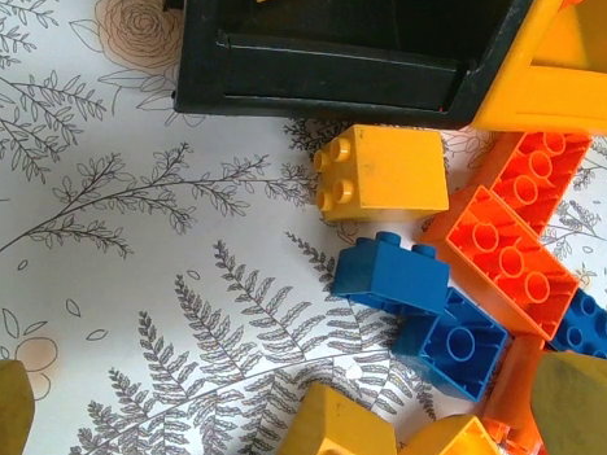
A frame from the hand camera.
[request] How much extra depth does the yellow lego at pixel 381,171 have over the spot at pixel 241,64? Use m. Tell me briefly.
[reply] 0.028 metres.
[request] In this picture, how far from the camera is the black container at pixel 332,78? Use m. Tell me briefly.
[reply] Close to 0.173 metres.
[request] How far back from the lens is the spot at pixel 122,364? Use m. Tell me briefly.
[reply] About 0.173 metres.
[request] the depth at the spot at pixel 99,345? Use m. Tell me briefly.
[reply] 0.171 metres or so.
[request] Please compute the straight-line distance between the spot at pixel 317,143 and the black container at pixel 332,78. Use m. Answer in a sentence.
[reply] It comes to 0.045 metres.
